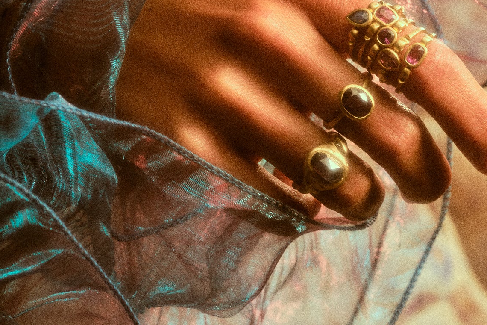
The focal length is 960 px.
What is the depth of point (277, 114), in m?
0.29
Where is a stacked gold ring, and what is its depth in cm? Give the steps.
Pixel: (387, 42)
Endpoints: (354, 10), (414, 68)
Apparent size = √((414 - 354)² + (68 - 10)²) = 83 px
Actual size ≈ 2.5 cm
Depth = focal length · actual size / apparent size = 960 · 2.5 / 83 = 28.9 cm
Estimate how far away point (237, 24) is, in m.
0.30
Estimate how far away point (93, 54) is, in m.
0.30
